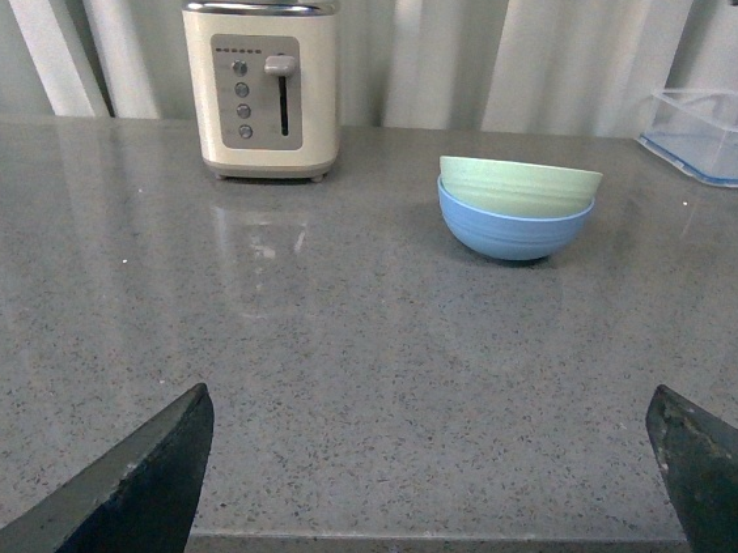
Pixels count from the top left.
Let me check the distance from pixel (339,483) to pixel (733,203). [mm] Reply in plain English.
Pixel (339,483) and pixel (733,203) are 592mm apart.

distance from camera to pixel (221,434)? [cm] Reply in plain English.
Pixel (221,434) has a depth from the camera of 27.7cm.

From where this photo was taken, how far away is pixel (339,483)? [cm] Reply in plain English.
From where the picture was taken, pixel (339,483) is about 25.3cm away.

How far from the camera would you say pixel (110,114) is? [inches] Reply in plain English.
The depth of pixel (110,114) is 32.4in.

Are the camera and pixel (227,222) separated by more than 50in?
nope

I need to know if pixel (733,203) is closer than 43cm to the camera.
nope

